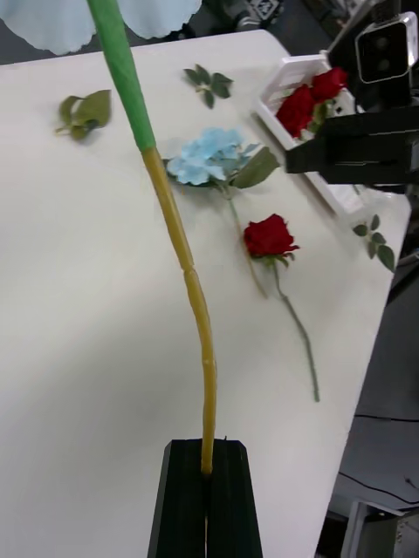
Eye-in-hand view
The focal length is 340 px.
Q1. Tell me if the spot at <333, 199> is nearer to the camera than 100cm. Return a boolean.
A1. true

Q2. Find the depth of the spot at <169, 45>. In cm, please. A rough figure will do.
A2. 70cm

Q3. Please tell me whether the spot at <206, 44> or the spot at <392, 459> is farther from the camera.
A3. the spot at <392, 459>

Q4. How far away does the spot at <387, 16> sit from the point where this was shot (cm)? A rough figure will do.
A4. 29cm

Q5. Is the spot at <327, 406> less than 130cm out from the lens? Return a boolean.
A5. true

